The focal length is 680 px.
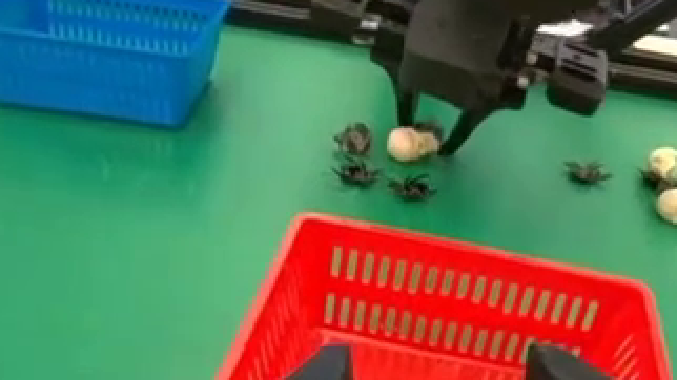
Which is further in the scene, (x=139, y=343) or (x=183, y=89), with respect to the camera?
(x=183, y=89)

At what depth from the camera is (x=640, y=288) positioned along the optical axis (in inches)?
10.60

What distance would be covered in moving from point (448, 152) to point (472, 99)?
3.77 inches

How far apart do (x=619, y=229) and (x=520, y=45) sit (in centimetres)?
13.1

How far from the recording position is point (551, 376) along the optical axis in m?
0.09

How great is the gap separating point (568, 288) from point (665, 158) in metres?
0.23

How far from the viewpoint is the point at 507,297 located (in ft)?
0.95

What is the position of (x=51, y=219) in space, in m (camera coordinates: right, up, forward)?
(-0.146, -0.016, 0.356)

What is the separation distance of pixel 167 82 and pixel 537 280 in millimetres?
258

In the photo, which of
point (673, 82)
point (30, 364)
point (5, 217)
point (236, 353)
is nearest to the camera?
point (236, 353)

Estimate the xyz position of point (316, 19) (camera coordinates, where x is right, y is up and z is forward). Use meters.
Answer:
(-0.013, 0.102, 0.428)

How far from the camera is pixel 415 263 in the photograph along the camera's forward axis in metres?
0.29

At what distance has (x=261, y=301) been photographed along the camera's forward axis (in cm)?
23.5

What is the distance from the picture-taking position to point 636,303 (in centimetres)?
26.8

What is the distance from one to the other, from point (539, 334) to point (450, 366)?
0.135ft

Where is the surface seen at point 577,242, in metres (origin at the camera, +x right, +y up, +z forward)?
(0.142, -0.031, 0.395)

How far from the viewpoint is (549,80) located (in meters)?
0.41

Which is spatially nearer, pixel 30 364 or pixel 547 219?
pixel 30 364

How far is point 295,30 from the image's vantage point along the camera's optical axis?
2.018 feet

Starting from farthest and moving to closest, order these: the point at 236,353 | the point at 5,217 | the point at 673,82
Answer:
1. the point at 673,82
2. the point at 5,217
3. the point at 236,353

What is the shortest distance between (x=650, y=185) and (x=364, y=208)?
8.46 inches

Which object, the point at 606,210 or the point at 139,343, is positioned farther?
the point at 606,210

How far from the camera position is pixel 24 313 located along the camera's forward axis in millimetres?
297
